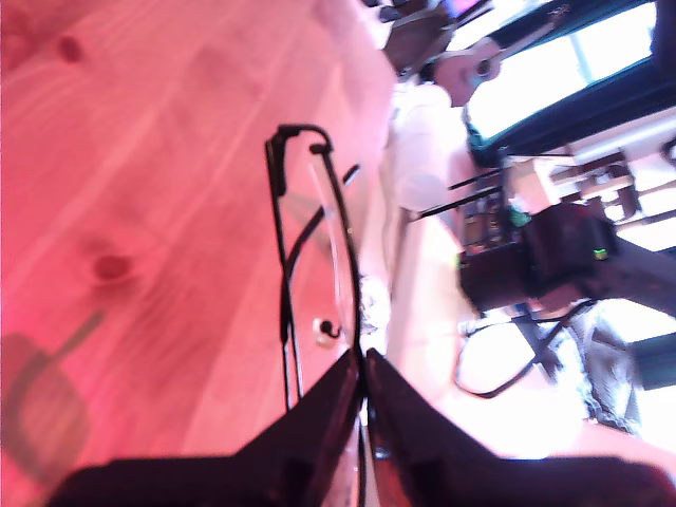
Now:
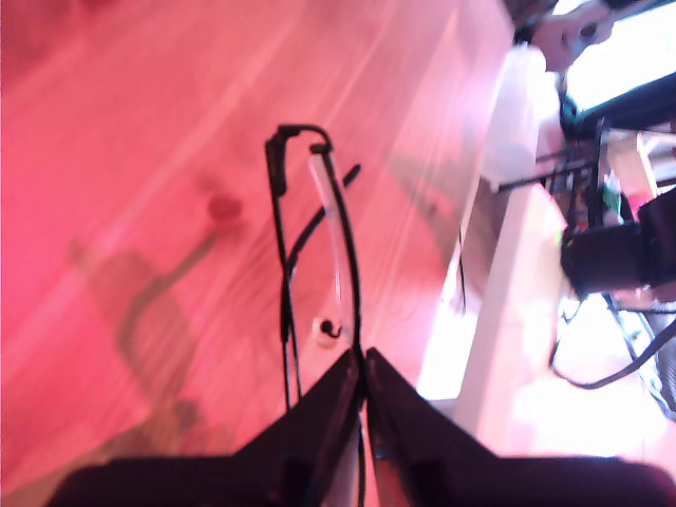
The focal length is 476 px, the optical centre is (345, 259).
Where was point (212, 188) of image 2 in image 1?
[98, 250]
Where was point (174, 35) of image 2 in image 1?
[52, 111]
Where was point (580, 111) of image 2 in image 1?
[485, 139]
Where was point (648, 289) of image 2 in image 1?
[533, 300]
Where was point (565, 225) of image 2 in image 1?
[461, 249]
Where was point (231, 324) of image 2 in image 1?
[125, 378]
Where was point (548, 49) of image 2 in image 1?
[451, 85]
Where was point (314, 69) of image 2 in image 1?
[199, 129]
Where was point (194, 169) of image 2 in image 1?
[78, 234]
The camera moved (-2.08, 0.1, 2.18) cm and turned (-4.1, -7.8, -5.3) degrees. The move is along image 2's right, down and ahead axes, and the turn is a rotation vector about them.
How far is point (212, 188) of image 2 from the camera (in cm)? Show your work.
Match in image 1: (98, 250)
Lens distortion: small
Corrected for the turn = (98, 250) rotated by (4.1, 7.8, 5.3) degrees = (177, 199)
Shift in x = 177 − 212 = -35 px
Pixels from centre = 177 − 345 = -168 px
Depth = (focal length × move right − pixels from centre × move ahead) ÷ shift = (476 × (-2.08) − (-168) × 2.18) ÷ (-35) = (-990.08 − (-366.24)) ÷ (-35) = -623.84 ÷ (-35) = 17.8 cm
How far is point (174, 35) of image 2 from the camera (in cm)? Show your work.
Match in image 1: (52, 111)
Lens distortion: small
Corrected for the turn = (52, 111) rotated by (4.1, 7.8, 5.3) degrees = (144, 62)
Shift in x = 144 − 174 = -30 px
Pixels from centre = 144 − 345 = -201 px
Depth = (focal length × move right − pixels from centre × move ahead) ÷ shift = (476 × (-2.08) − (-201) × 2.18) ÷ (-30) = (-990.08 − (-438.18)) ÷ (-30) = -551.9 ÷ (-30) = 18.4 cm
